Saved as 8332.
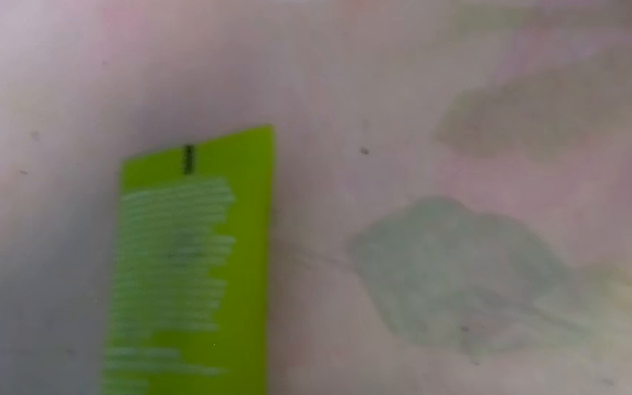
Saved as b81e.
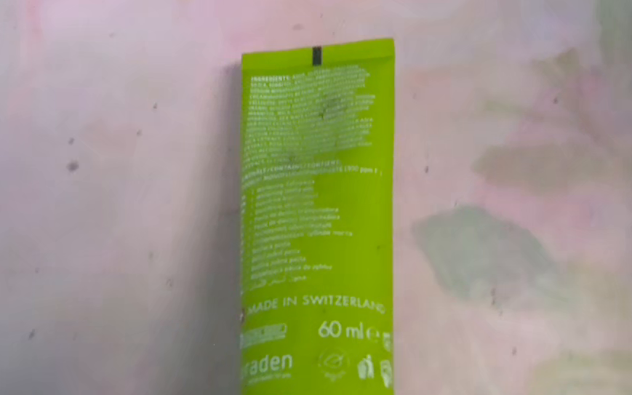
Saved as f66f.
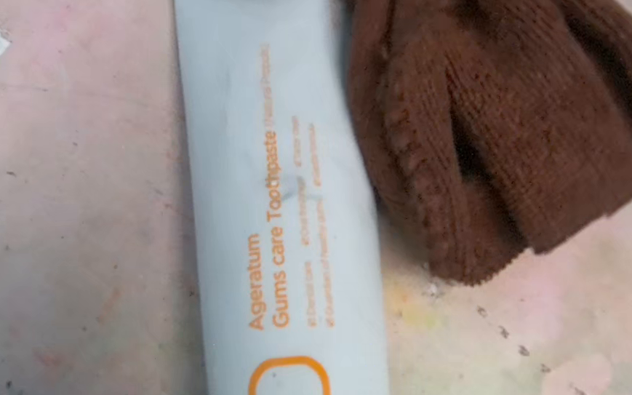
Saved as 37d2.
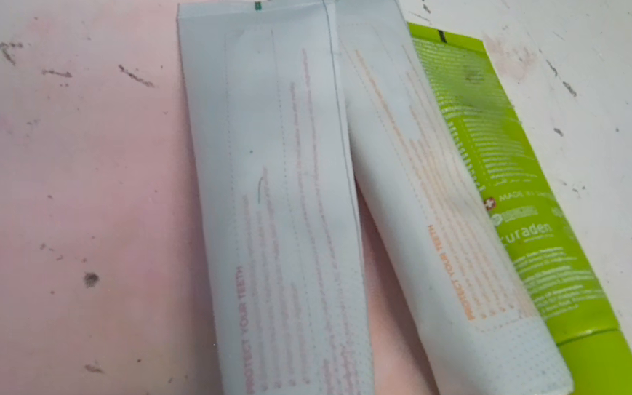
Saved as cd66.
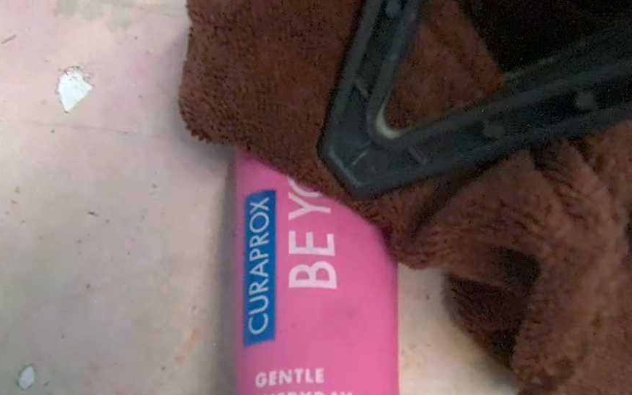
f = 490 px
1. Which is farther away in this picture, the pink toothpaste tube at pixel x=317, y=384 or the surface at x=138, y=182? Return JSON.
{"answer": "surface at x=138, y=182"}
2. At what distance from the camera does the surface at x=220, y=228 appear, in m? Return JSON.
{"answer_m": 0.121}
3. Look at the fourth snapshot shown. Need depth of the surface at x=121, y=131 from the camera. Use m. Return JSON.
{"answer_m": 0.132}
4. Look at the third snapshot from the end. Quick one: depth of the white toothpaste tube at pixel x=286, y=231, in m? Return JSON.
{"answer_m": 0.094}
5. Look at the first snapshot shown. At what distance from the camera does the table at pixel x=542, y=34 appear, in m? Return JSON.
{"answer_m": 0.107}
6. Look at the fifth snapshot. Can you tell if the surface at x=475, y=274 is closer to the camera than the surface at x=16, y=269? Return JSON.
{"answer": true}
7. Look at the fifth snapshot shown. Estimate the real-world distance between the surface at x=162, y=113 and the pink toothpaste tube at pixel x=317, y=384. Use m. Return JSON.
{"answer_m": 0.083}
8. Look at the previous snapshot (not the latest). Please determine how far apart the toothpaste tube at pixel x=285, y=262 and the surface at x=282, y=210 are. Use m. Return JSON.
{"answer_m": 0.013}
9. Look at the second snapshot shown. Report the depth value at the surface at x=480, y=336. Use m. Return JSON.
{"answer_m": 0.139}
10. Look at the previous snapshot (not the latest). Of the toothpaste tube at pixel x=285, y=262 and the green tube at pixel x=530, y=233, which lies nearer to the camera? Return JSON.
{"answer": "toothpaste tube"}
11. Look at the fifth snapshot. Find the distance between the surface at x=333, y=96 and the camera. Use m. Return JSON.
{"answer_m": 0.091}
